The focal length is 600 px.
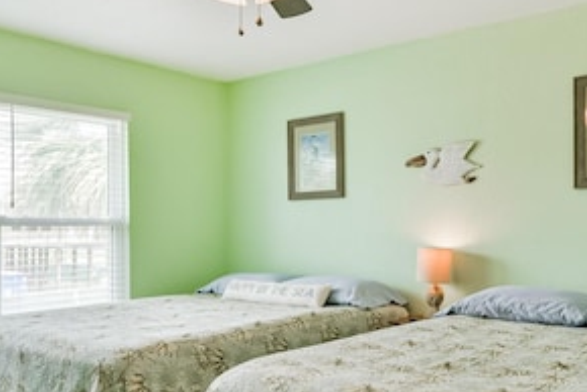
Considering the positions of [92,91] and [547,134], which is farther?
[92,91]

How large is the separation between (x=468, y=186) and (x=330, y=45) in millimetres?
1292

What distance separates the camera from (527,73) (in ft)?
10.7

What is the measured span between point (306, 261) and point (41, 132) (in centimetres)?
190

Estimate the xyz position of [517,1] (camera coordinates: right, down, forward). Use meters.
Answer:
(1.17, -1.01, 3.05)

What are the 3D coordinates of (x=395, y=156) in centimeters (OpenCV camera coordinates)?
(67, -25, 384)

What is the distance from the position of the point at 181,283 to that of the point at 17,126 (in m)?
1.56

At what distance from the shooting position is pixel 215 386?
1900mm

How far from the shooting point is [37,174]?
12.6 feet

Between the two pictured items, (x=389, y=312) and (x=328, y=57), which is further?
(x=328, y=57)

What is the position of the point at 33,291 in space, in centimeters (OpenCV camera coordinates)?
(-155, 59, 375)

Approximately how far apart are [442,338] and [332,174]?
1968 millimetres

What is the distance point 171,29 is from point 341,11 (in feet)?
3.38

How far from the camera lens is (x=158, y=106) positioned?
449 cm

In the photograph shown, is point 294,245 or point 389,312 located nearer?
point 389,312

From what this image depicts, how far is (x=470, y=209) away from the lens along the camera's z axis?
345 centimetres

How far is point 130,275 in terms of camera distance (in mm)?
4226

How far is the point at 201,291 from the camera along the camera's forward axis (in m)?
4.35

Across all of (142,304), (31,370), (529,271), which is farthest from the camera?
(142,304)

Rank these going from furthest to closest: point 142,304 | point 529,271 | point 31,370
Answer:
1. point 142,304
2. point 529,271
3. point 31,370

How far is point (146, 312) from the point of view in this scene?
3436 mm

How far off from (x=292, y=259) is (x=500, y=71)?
1.98 meters

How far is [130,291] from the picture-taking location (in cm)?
422
